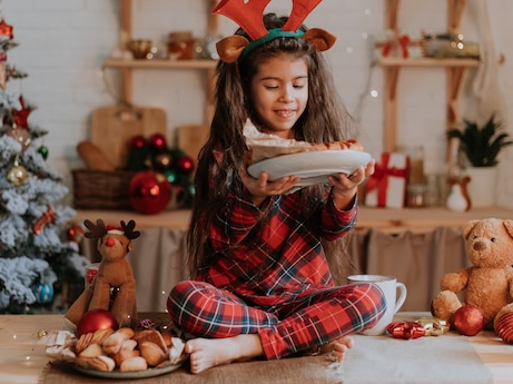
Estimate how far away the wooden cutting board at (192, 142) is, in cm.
377.5
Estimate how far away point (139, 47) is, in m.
3.65
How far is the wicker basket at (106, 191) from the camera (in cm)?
346.1
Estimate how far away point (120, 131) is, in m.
3.74
